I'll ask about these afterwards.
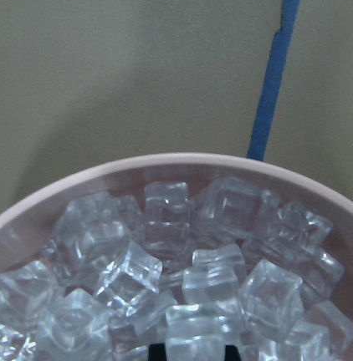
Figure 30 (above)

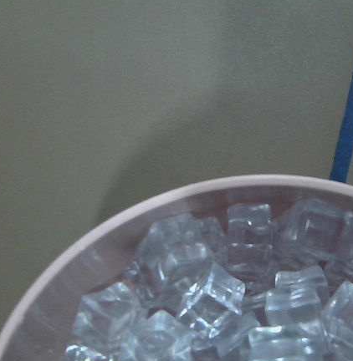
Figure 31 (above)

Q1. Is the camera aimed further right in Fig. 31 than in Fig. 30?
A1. no

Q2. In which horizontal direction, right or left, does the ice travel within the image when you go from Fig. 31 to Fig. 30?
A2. left

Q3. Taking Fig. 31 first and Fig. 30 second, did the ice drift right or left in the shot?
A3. left

